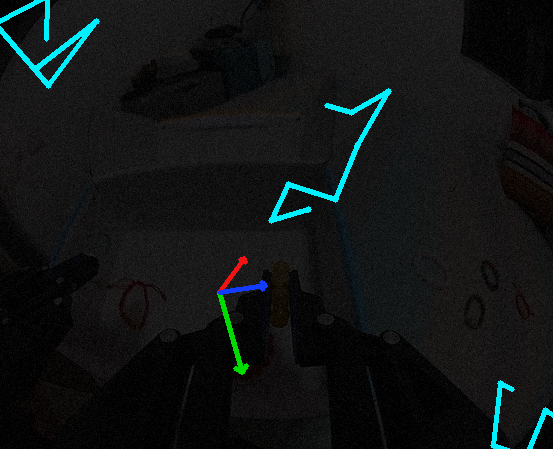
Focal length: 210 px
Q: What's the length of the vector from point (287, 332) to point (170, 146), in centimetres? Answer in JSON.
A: {"estimate_cm": 45.0}
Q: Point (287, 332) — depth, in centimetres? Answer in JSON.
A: {"estimate_cm": 22.4}
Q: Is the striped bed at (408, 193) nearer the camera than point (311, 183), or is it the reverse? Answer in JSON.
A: {"estimate": "point (311, 183)"}
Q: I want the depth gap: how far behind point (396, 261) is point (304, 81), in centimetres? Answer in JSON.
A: {"estimate_cm": 62.9}
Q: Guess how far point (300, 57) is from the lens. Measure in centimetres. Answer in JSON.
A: {"estimate_cm": 99.4}
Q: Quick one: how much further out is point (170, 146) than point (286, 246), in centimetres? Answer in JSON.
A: {"estimate_cm": 12.2}
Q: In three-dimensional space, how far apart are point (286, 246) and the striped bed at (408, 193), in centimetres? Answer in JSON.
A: {"estimate_cm": 30.6}
